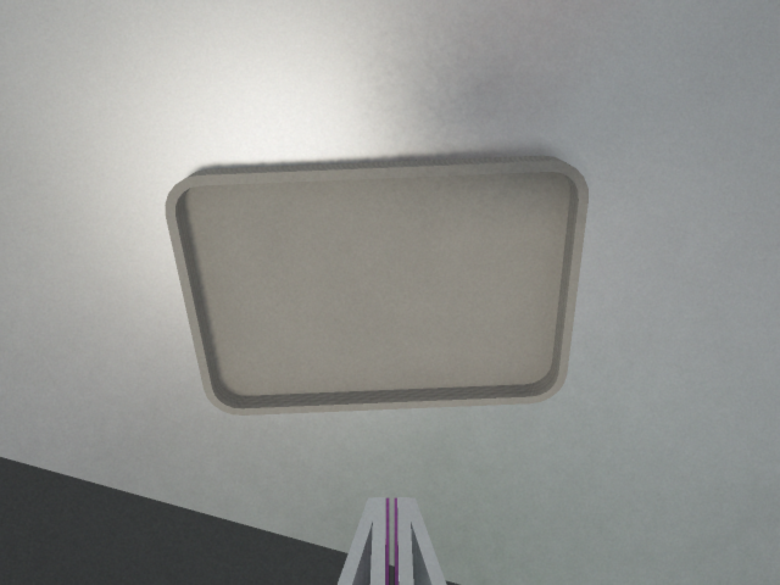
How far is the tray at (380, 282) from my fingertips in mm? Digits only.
174
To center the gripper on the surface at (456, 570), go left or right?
right
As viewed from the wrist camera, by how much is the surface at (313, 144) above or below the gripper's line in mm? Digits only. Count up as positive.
49
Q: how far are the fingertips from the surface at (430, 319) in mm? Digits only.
180
